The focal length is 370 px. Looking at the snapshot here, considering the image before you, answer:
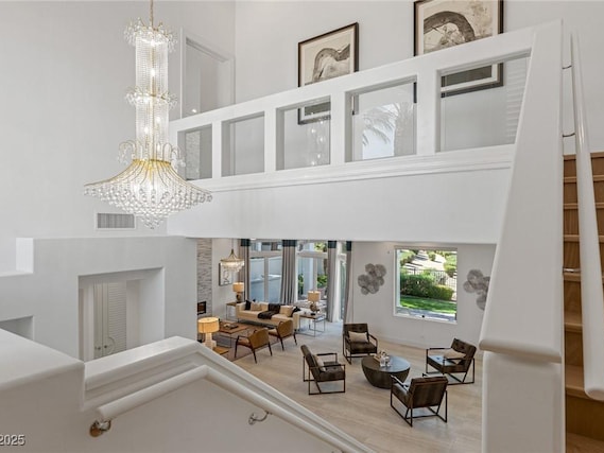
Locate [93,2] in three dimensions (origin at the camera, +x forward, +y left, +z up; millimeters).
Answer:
(4299, 2429, 2615)

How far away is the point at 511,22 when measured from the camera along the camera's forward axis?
4446 mm

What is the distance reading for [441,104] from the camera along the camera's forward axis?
115 inches

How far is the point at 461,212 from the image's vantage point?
2704mm

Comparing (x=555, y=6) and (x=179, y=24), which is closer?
(x=555, y=6)

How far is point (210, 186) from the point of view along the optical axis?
14.2ft

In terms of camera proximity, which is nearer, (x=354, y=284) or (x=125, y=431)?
(x=125, y=431)

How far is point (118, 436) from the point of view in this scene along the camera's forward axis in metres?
1.07

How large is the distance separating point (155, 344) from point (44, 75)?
3.96 metres

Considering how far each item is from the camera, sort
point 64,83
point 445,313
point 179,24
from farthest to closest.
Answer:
point 445,313 > point 179,24 > point 64,83

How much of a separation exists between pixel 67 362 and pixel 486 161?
105 inches

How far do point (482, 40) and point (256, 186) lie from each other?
237 cm

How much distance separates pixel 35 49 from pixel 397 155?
3.84m

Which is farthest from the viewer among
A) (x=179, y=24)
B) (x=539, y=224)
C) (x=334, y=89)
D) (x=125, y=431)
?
(x=179, y=24)

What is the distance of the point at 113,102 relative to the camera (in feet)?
14.8

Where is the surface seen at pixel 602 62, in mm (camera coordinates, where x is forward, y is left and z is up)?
(3910, -3223, 1765)

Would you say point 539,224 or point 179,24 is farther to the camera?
point 179,24

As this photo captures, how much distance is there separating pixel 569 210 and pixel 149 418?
2458 millimetres

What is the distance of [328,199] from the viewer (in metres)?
3.39

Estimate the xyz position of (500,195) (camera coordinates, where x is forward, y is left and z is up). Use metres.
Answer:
(2.54, -1.38, 0.21)

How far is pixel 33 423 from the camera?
0.84 meters

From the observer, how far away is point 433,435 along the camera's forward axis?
221 inches

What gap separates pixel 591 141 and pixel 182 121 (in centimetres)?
476
